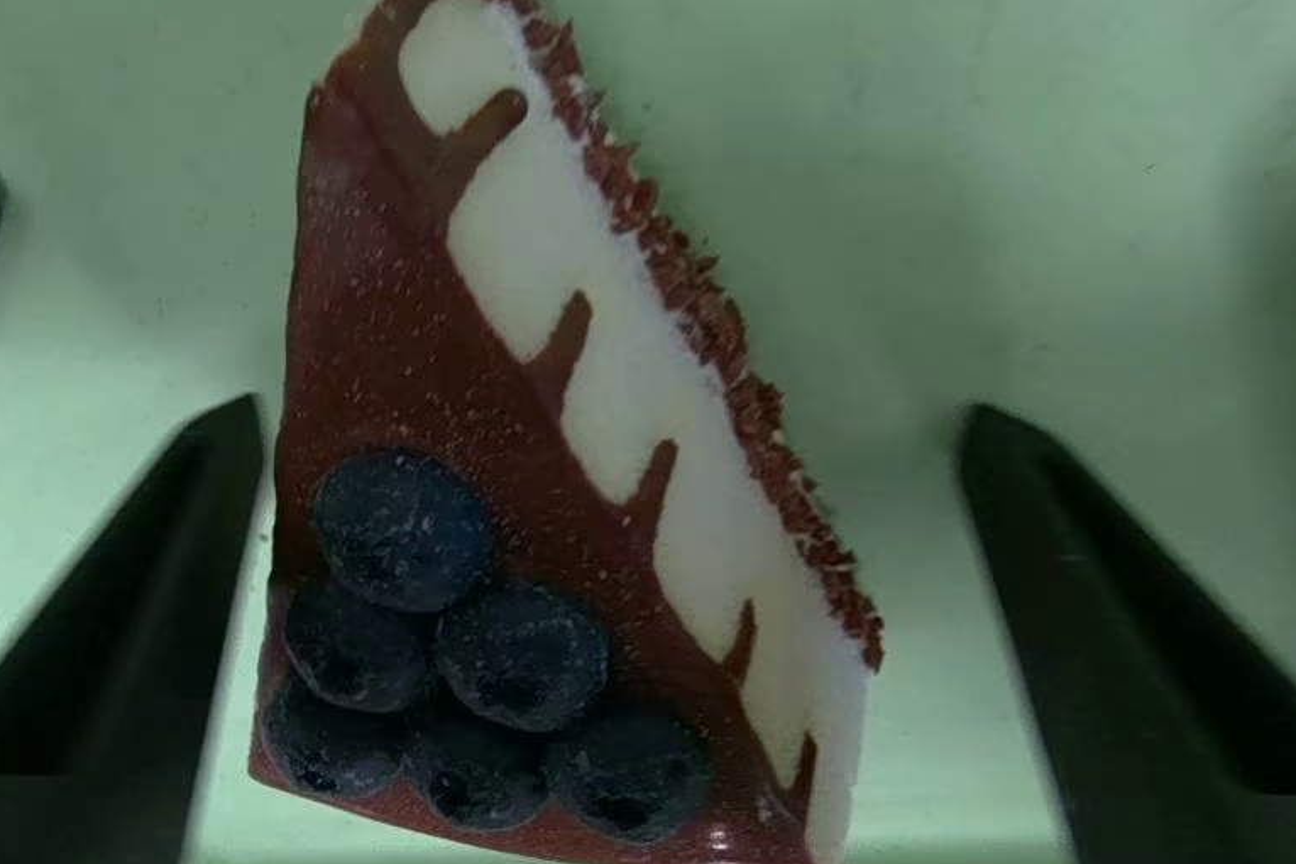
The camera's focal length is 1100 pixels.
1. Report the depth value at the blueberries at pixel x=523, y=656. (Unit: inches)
3.8 in
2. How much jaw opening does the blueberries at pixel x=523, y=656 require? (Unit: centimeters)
1.5 cm
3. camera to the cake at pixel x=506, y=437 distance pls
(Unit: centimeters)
8.9 cm
